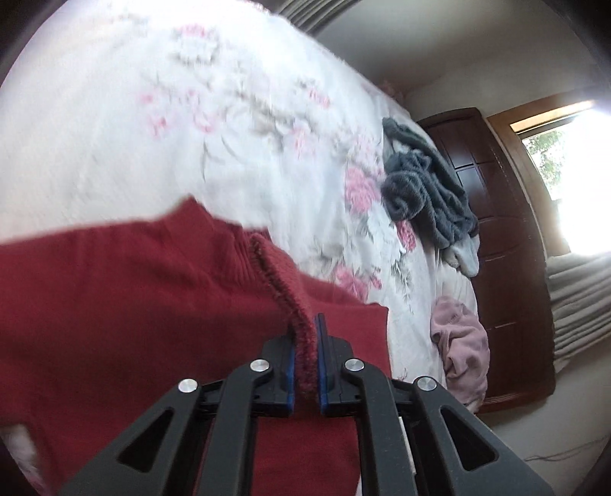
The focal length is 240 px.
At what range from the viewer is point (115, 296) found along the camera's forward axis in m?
0.16

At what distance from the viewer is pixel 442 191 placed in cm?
72.3

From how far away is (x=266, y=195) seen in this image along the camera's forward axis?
1.141 feet

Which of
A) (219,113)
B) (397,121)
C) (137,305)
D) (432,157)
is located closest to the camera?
(137,305)

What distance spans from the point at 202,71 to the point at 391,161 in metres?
0.61

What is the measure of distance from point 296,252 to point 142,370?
262 mm

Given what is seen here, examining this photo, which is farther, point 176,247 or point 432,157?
point 432,157

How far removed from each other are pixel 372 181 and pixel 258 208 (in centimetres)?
37.3

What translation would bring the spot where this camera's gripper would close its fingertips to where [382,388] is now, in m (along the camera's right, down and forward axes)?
(0.026, 0.007, -0.064)

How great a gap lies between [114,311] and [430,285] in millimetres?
790

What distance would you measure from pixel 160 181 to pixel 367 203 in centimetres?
43.4

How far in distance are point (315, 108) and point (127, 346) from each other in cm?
61.9

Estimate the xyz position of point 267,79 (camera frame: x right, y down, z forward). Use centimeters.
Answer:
(-8.9, -42.4, 42.5)

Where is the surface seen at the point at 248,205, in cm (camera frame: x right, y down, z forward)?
(-8.1, -7.9, 32.0)

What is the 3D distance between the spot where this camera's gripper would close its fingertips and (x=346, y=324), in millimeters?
111

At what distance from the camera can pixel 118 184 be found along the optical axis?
0.642 feet

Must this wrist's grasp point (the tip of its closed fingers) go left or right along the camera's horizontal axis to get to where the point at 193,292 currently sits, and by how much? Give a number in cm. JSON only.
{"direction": "left", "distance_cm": 11.8}

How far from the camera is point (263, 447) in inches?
8.31

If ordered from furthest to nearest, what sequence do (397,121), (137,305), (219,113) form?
(397,121), (219,113), (137,305)

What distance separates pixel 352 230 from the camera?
455 mm

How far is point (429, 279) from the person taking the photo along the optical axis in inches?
27.14

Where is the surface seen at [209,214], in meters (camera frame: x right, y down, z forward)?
(-0.120, -0.057, 0.272)

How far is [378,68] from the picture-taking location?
1.22 m

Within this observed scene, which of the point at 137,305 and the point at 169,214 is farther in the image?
the point at 169,214

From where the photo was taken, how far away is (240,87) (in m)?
0.37

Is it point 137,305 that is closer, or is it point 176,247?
point 137,305

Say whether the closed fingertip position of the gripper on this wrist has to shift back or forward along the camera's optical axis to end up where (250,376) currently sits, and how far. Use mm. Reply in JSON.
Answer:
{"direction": "back", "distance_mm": 58}
